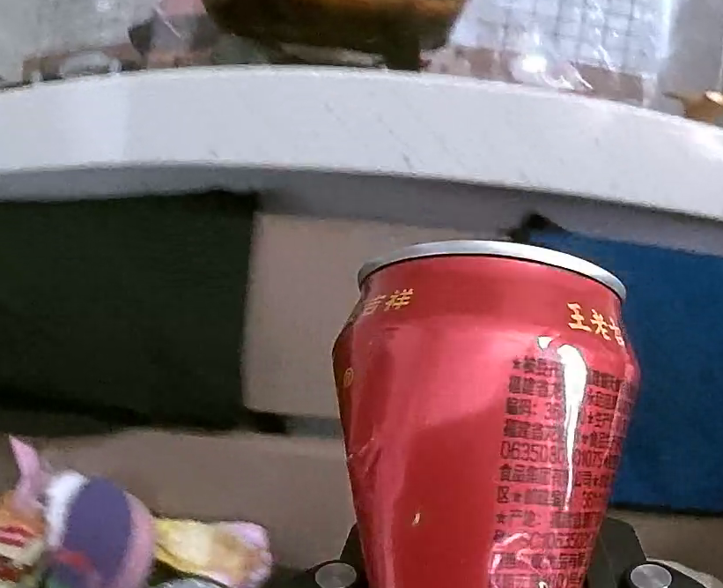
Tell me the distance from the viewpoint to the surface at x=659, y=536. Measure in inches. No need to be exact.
14 inches
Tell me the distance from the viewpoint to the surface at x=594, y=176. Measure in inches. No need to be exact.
10 inches
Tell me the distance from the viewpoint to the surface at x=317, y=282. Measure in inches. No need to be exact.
13 inches
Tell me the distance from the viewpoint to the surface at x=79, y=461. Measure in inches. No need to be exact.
15 inches
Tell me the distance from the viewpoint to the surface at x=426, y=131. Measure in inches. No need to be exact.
10 inches
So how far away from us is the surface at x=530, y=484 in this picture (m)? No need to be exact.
0.06 metres
